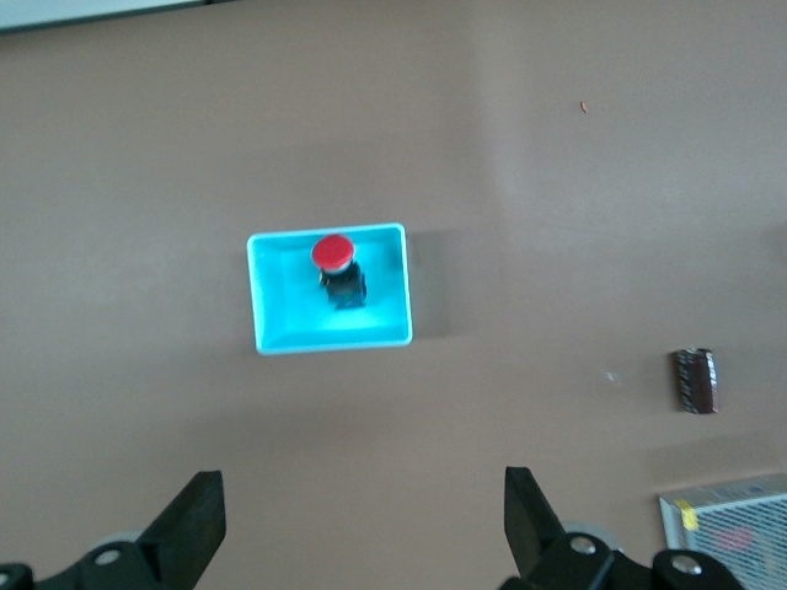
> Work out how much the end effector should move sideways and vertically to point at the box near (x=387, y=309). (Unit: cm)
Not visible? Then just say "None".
0.0 to the right and 2.4 up
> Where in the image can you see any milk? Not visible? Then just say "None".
None
